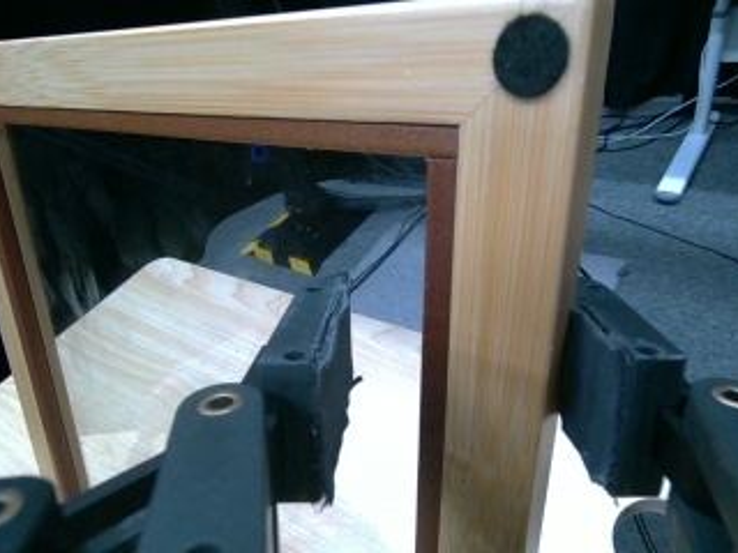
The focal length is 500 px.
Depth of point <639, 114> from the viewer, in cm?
About 173.5 centimetres.
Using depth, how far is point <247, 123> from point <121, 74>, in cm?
roughly 3.7 centimetres
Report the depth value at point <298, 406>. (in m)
Maybe 0.073 metres.
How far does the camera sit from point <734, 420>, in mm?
About 59 millimetres from the camera.
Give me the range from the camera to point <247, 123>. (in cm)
8.9 centimetres or so.
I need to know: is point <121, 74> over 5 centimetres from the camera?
Yes
